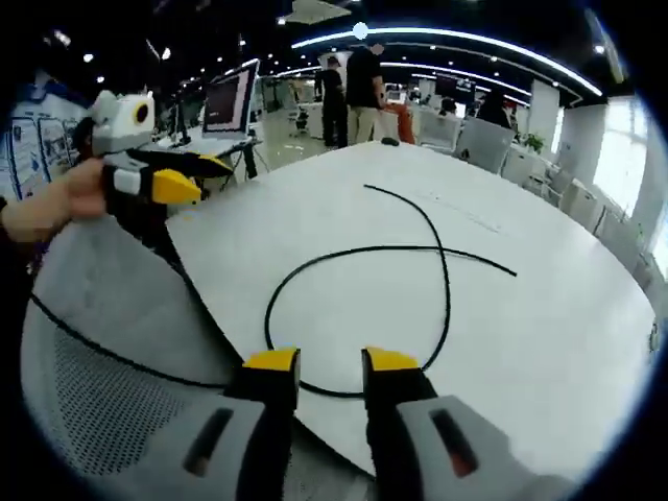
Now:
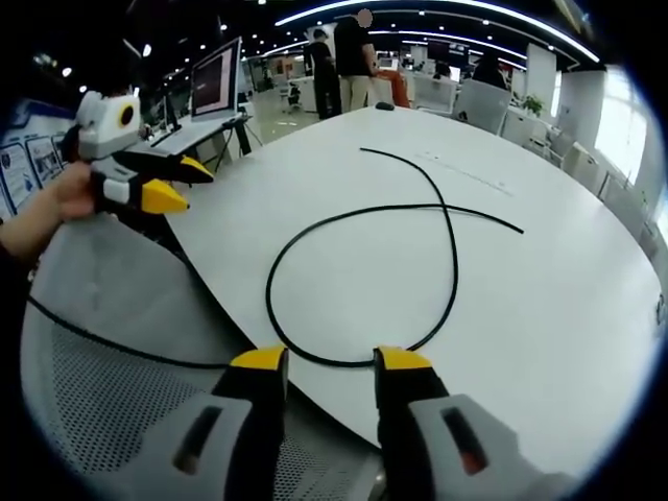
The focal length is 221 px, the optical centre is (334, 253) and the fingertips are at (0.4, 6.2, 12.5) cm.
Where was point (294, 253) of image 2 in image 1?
[294, 285]
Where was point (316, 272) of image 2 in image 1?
[314, 305]
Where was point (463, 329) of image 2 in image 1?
[455, 365]
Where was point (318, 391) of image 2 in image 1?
[314, 419]
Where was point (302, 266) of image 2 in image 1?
[301, 299]
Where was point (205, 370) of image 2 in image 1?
[200, 388]
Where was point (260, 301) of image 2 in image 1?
[259, 329]
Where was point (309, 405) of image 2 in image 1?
[304, 432]
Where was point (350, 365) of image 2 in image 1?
[344, 396]
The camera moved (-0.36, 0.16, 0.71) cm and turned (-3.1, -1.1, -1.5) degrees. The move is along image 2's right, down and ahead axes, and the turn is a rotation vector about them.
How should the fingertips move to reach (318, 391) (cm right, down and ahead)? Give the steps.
Same point in image 1: (314, 419)
Lens distortion: too large to triangulate
Depth ≈ 19.7 cm
Right of the camera ≈ -1.6 cm
Down from the camera ≈ 14.4 cm
Offset = (right, down, depth) - fingertips = (-1.6, 14.4, 19.7) - (0.4, 6.2, 12.5) = (-2.0, 8.2, 7.2) cm
If I closed now, would that point be between the fingertips? no
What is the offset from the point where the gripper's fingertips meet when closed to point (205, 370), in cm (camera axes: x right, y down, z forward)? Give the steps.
Same point in image 1: (200, 388)
Lens distortion: too large to triangulate
Depth ≈ 19.8 cm
Right of the camera ≈ -15.0 cm
Down from the camera ≈ 13.6 cm
Offset = (right, down, depth) - fingertips = (-15.0, 13.6, 19.8) - (0.4, 6.2, 12.5) = (-15.4, 7.4, 7.3) cm
If I closed now, would that point be between the fingertips? no
